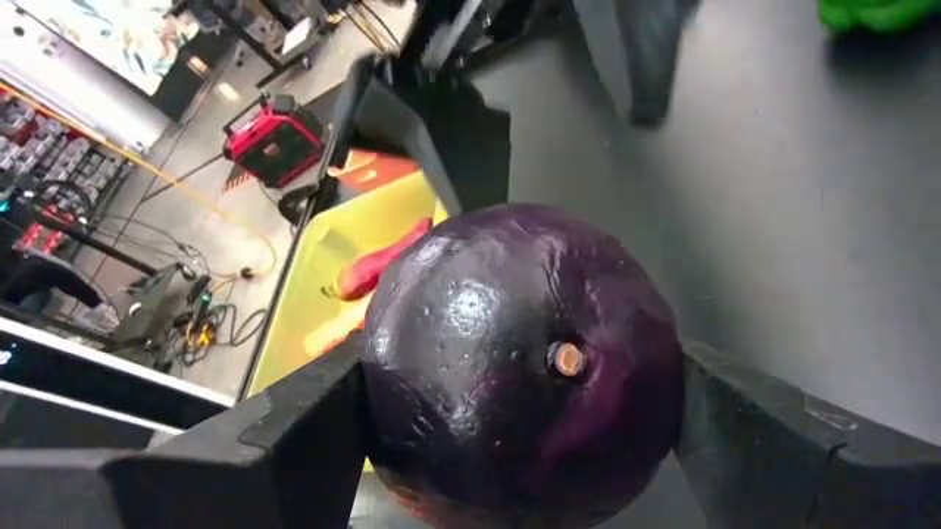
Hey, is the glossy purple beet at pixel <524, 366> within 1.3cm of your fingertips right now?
no
